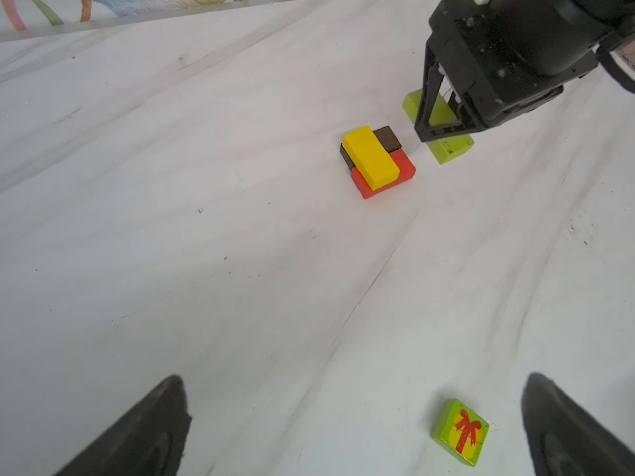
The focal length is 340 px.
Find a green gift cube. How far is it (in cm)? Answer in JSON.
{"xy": [461, 430], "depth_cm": 24.3}
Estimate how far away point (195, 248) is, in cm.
30.5
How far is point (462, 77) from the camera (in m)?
0.19
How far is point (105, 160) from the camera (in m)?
0.34
